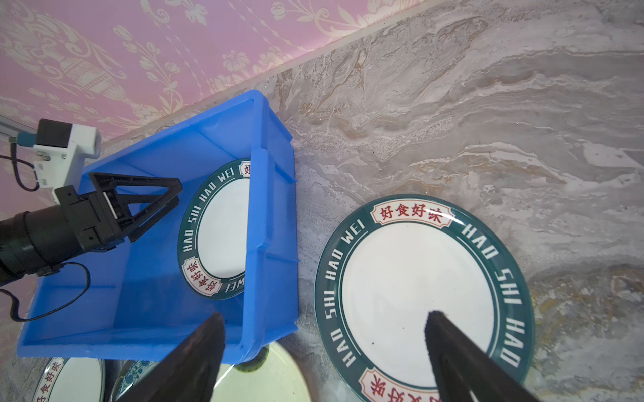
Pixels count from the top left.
To put the lettered plate @ (412, 257) where the blue plastic bin @ (139, 310) is, should it go right or left in the photo?
Answer:
left
In this wrist-camera image, is the blue plastic bin @ (139, 310) closer to the camera than the lettered plate @ (412, 257) or farther from it?
Answer:
farther
